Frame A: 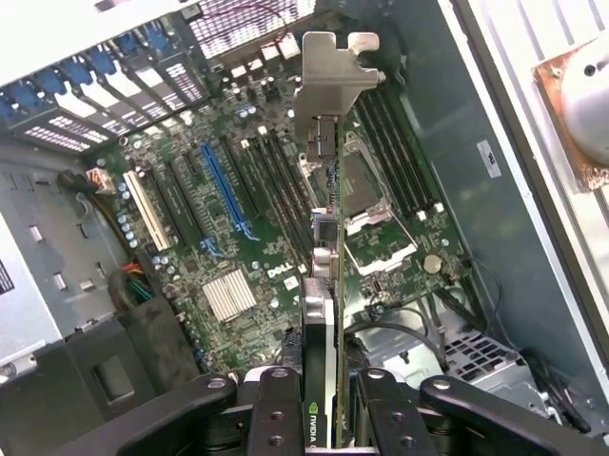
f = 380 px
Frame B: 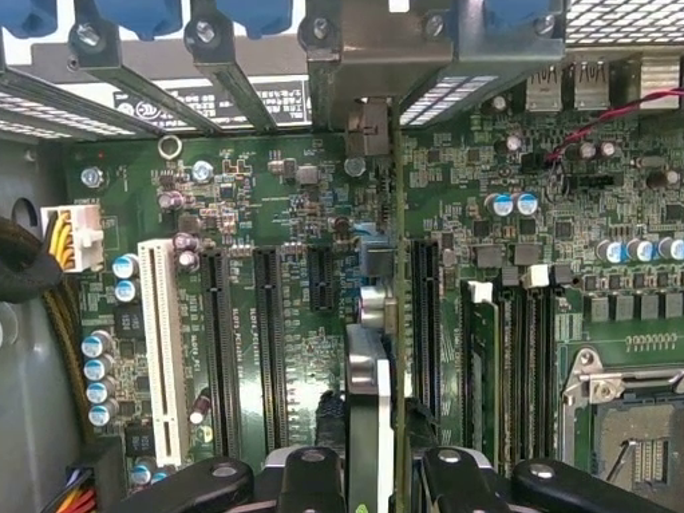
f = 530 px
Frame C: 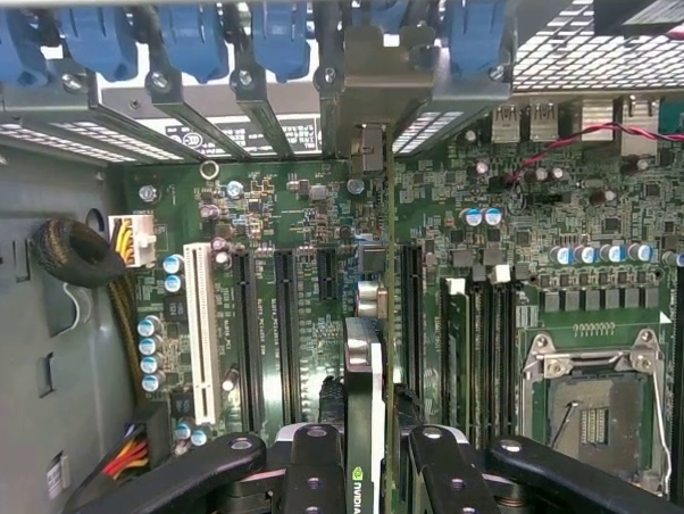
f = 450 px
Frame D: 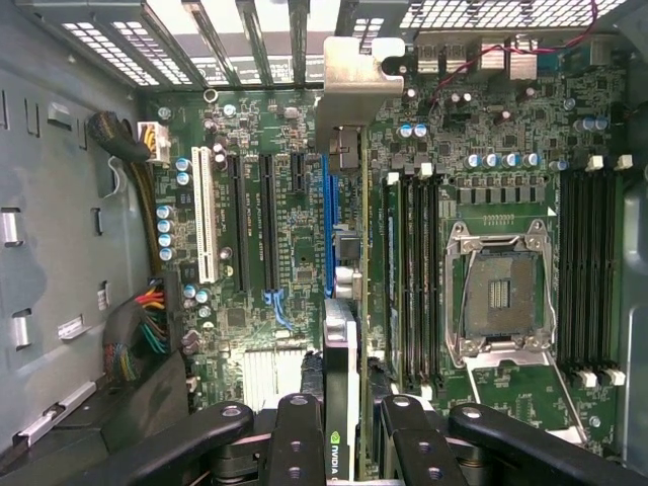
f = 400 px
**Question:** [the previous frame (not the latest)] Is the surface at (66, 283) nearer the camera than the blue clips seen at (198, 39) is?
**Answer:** no

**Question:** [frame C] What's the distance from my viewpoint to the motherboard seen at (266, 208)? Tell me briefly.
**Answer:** Its depth is about 8.5 inches.

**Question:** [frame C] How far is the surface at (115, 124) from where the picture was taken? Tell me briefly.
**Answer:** About 4.9 inches.

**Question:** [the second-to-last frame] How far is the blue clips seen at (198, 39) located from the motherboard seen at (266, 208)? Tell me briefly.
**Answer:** About 5.0 inches.

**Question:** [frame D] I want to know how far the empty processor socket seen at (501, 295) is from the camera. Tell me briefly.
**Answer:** I'd say 10.8 inches.

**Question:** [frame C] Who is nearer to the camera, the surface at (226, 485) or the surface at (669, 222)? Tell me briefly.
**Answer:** The surface at (226, 485) is closest.

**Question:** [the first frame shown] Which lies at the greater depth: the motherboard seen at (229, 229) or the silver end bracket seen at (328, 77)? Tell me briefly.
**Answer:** My answer is the motherboard.

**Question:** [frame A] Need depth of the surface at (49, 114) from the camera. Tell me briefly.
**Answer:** The camera is 11.1 inches from the surface at (49, 114).

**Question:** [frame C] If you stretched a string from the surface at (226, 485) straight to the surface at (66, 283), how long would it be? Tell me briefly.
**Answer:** It's about 4.6 inches.

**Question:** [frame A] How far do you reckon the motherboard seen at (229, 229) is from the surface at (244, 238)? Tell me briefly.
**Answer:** About 0.7 inches apart.

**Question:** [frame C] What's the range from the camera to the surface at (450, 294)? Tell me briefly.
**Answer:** 8.2 inches, roughly.

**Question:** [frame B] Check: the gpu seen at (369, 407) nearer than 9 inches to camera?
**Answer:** yes

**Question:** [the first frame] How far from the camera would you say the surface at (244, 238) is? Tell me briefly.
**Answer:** Its depth is about 15.5 inches.

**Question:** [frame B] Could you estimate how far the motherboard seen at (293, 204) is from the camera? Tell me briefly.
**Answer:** Looks like 8.0 inches.

